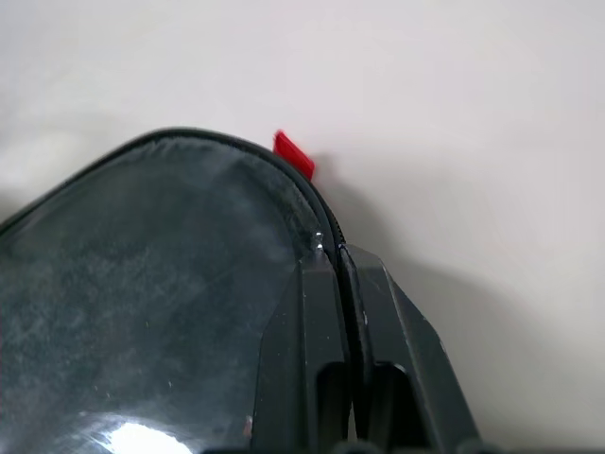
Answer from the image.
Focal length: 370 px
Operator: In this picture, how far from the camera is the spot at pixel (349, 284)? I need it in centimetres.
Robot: 8
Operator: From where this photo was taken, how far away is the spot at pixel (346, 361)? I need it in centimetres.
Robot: 6
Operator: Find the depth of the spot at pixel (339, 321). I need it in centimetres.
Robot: 7
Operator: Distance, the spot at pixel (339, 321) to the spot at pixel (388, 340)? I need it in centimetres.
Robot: 1
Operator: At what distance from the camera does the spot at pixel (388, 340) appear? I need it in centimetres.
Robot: 6
